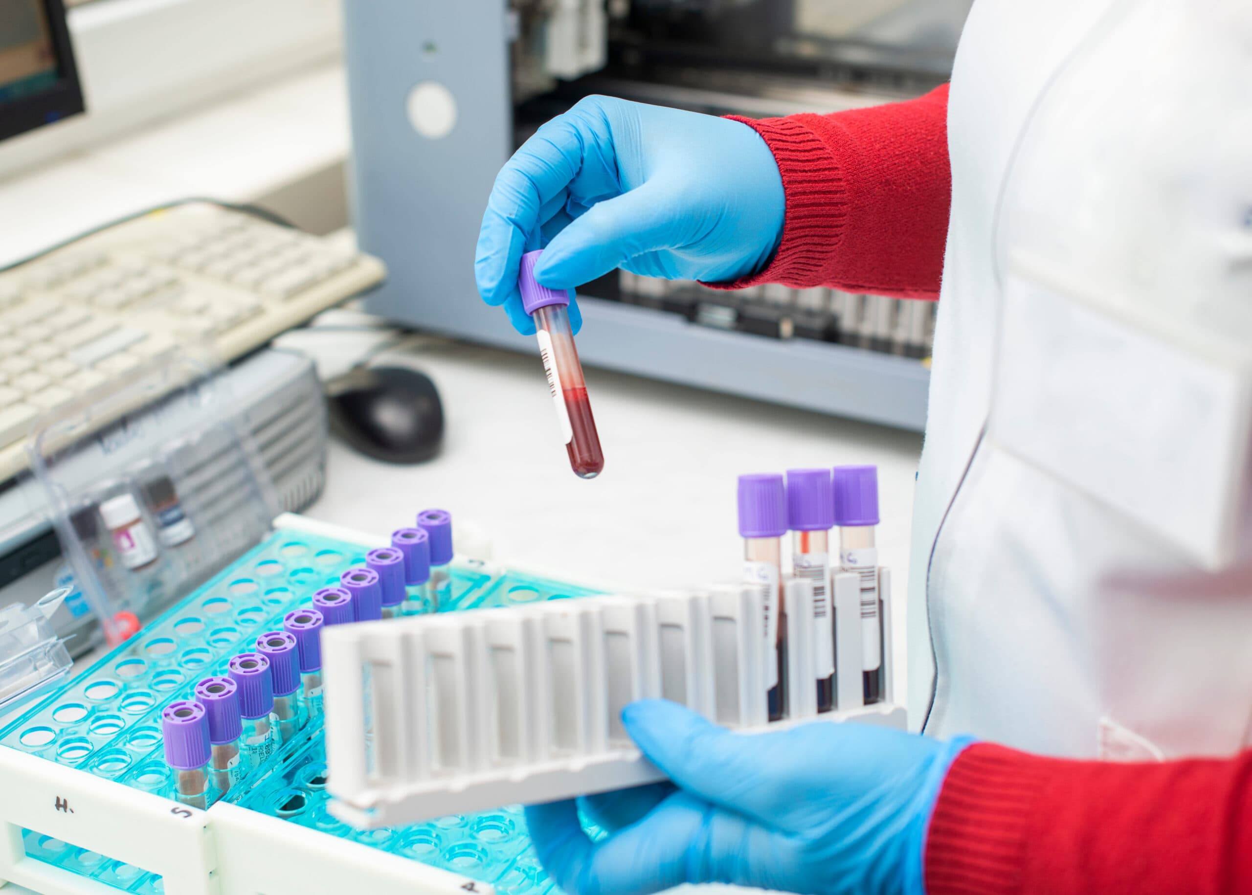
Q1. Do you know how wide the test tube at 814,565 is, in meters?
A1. Approximately 0.012m.

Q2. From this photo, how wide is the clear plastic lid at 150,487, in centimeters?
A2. I'd estimate 12.7cm.

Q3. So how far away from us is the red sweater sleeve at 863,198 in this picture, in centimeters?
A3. 70.9cm from the camera.

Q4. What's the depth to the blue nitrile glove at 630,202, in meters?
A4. Its depth is about 0.659m.

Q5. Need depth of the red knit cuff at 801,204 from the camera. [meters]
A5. 0.701m or so.

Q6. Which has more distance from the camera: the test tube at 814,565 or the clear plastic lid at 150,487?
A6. The clear plastic lid, it's more distant.

